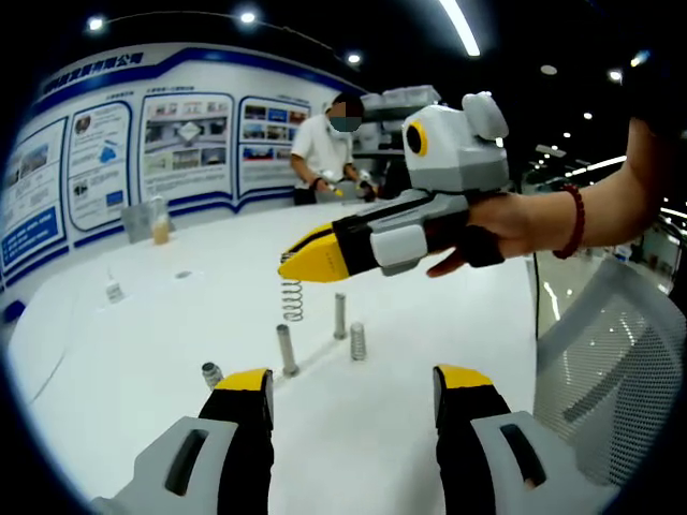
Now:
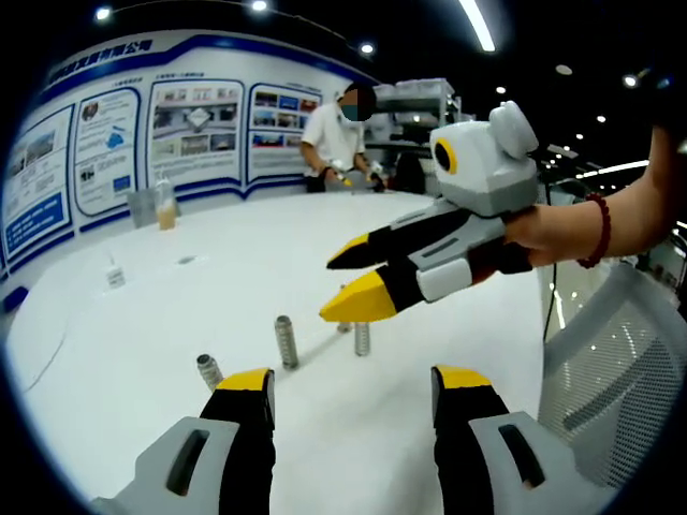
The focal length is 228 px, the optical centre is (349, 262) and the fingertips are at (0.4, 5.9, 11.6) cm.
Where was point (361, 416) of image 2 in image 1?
[360, 420]
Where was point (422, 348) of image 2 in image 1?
[419, 350]
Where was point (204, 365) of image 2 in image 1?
[209, 372]
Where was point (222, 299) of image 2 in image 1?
[220, 312]
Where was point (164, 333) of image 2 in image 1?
[165, 345]
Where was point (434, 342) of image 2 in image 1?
[431, 345]
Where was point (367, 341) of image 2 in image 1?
[363, 345]
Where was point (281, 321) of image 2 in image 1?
[280, 329]
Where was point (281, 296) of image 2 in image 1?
[277, 307]
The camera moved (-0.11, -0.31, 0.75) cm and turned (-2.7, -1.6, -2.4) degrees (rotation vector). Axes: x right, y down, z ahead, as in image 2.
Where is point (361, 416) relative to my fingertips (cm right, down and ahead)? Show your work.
In image 1: (360, 420)
Lens distortion: too large to triangulate
Depth by eye ~ 15.3 cm
Right of the camera ~ 1.0 cm
Down from the camera ~ 12.4 cm
Offset = (right, down, depth) - fingertips = (1.0, 12.4, 15.3) - (0.4, 5.9, 11.6) = (0.6, 6.5, 3.7) cm
Would closing now pinch that exact spot? no
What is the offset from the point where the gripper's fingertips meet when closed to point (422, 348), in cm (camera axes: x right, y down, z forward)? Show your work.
In image 1: (419, 350)
Lens distortion: small
Without the rotation = (419, 350) rotated by (2.7, 1.6, 2.4) degrees = (421, 342)
Shift in y = 342 - 348 = -6 px, too small to triangulate
Depth by eye ~ 22.8 cm
Right of the camera ~ 8.0 cm
Down from the camera ~ 9.3 cm
Offset = (right, down, depth) - fingertips = (8.0, 9.3, 22.8) - (0.4, 5.9, 11.6) = (7.6, 3.4, 11.2) cm
Would closing now pinch that exact spot? no
